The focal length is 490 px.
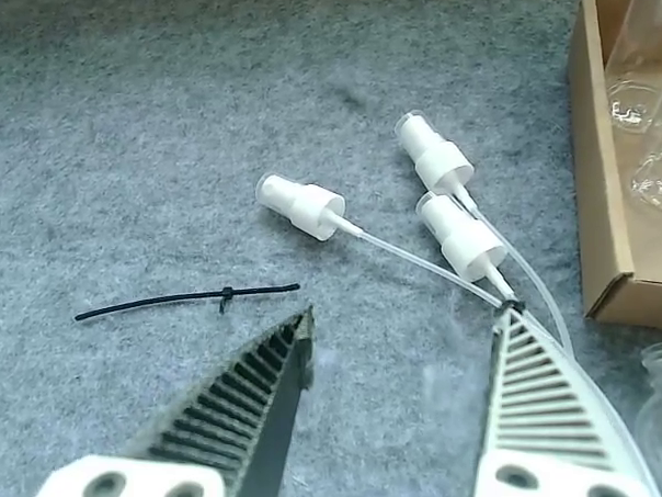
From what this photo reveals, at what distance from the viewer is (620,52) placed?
22.8 cm

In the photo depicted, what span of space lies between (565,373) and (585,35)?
19.1 centimetres

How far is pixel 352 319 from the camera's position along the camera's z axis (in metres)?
0.216

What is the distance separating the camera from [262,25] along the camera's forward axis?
328 millimetres

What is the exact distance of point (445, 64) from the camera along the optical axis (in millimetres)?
285

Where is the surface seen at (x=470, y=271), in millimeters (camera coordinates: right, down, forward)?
(58, 9, 204)

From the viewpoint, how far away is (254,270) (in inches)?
9.30

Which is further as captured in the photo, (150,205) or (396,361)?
(150,205)

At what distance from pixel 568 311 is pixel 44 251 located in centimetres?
25.6

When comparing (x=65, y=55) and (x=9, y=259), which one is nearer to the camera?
(x=9, y=259)

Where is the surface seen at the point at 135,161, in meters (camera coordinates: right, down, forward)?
(-0.112, -0.050, 0.284)

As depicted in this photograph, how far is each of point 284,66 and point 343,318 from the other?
0.560 ft

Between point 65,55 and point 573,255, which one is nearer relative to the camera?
point 573,255

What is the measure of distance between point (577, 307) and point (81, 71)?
330 millimetres

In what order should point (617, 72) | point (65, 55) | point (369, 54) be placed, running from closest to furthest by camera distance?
point (617, 72) < point (369, 54) < point (65, 55)

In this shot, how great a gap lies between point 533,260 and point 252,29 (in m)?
0.233

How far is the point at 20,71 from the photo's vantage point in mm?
344

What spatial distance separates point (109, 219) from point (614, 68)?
274 mm

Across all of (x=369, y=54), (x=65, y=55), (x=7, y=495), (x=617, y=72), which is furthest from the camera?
(x=65, y=55)

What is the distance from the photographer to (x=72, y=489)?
7.3 cm

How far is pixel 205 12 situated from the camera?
0.345 m

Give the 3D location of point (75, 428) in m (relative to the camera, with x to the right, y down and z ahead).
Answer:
(-0.110, 0.077, 0.212)

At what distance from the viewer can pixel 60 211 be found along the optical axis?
0.274 metres
